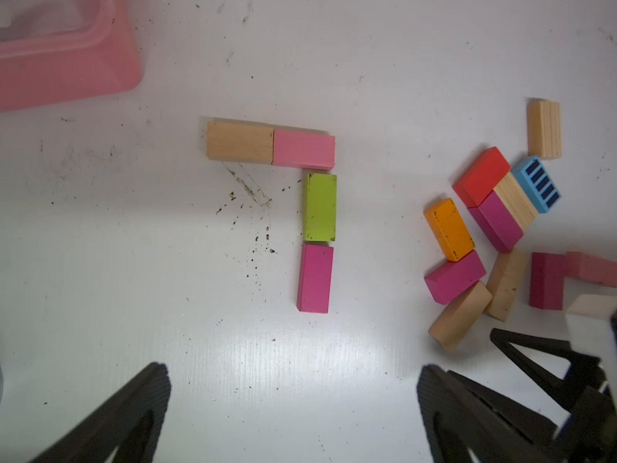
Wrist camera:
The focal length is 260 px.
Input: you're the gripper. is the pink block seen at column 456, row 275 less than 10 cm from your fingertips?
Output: No
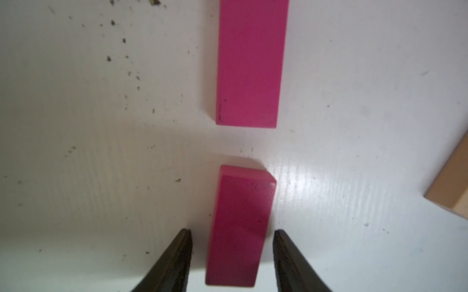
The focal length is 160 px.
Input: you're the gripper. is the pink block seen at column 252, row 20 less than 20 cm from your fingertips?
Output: Yes
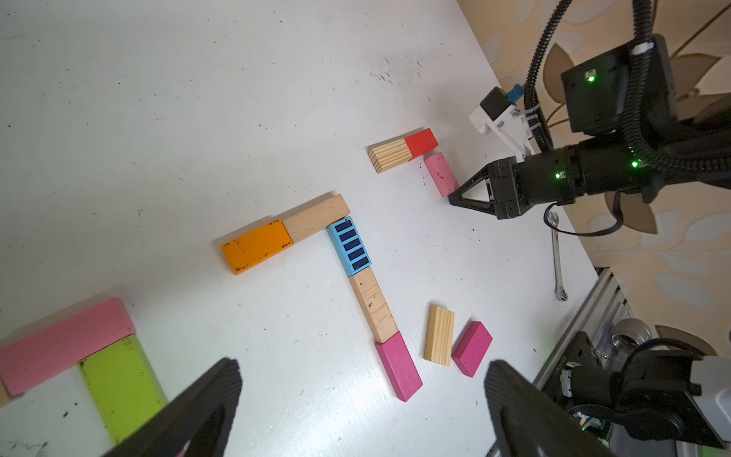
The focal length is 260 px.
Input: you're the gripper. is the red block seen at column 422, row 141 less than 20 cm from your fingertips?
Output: No
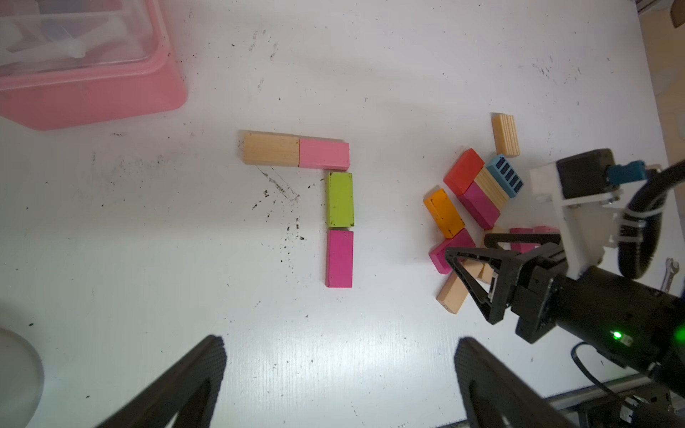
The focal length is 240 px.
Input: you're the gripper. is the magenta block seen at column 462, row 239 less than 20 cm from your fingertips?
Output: No
